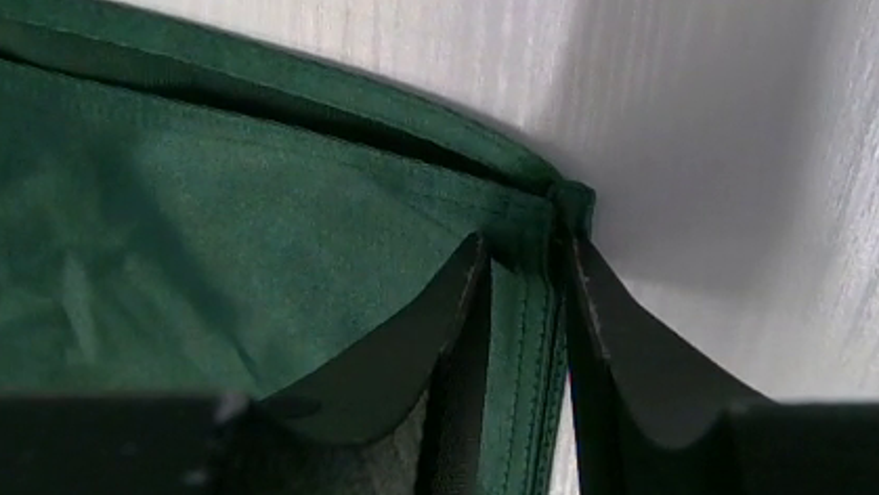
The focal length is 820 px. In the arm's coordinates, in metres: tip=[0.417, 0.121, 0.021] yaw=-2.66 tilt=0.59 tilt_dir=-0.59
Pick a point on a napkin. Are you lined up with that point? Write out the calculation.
Napkin: pixel (116, 219)
Where the gripper would land: (533, 238)
Offset right in the image ≈ -0.099 m
Offset up in the image ≈ -0.011 m, after correcting for the viewing angle (in raw pixels, the point is above the landing spot)
Image right, in the arm's axes = (cos(yaw), sin(yaw)) = (cos(-2.66), sin(-2.66)) = (-0.886, -0.463)
Image up, in the arm's axes = (-sin(yaw), cos(yaw)) = (0.463, -0.886)
Move = offset right × image right + offset up × image up = -0.099 × (-0.886, -0.463) + (-0.011) × (0.463, -0.886) = (0.083, 0.056) m
Target = tip + move = (0.417, 0.121) + (0.083, 0.056) = (0.500, 0.177) m
Length of the move = √(0.083² + 0.056²) = 0.100 m
Lined up (within 0.02 m)? 0.100 ≥ 0.02, so no
